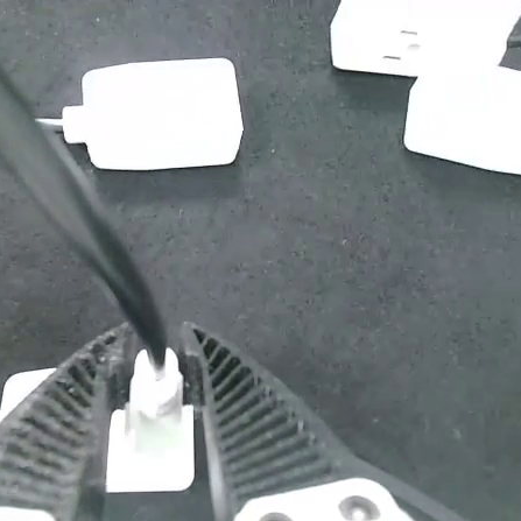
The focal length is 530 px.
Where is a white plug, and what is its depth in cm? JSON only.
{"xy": [168, 113], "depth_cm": 16.3}
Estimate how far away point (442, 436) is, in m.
0.162
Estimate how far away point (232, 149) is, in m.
0.170
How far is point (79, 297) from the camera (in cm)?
16.4
